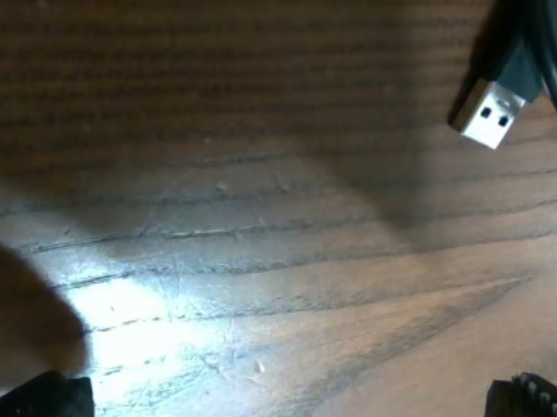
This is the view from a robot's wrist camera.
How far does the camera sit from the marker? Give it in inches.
No marker in view, so I can't say.
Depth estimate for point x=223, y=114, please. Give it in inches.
approx. 3.6 in
